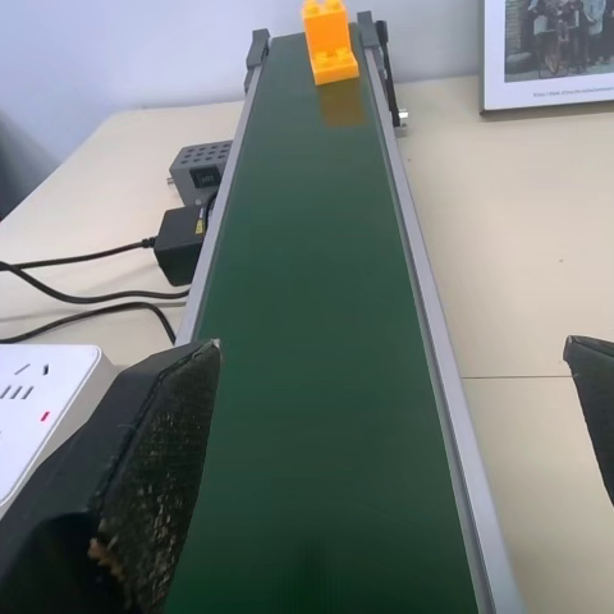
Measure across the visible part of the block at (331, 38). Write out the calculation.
Real size: about 3.4 cm
Endpoints: (307, 44), (350, 35)
Size in pixels = sqrt((350 - 307)^2 + (44 - 35)^2) = 44 px
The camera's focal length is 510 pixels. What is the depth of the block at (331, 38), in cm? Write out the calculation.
Depth = focal length * real size / size in pixels = 510 * 3.4 / 44 = 39.4 cm
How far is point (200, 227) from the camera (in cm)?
33.5
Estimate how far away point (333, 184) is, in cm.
27.1
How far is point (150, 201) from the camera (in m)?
0.448
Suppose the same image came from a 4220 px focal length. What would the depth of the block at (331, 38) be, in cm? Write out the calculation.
Depth = focal length * real size / size in pixels = 4220 * 3.4 / 44 = 326.1 cm
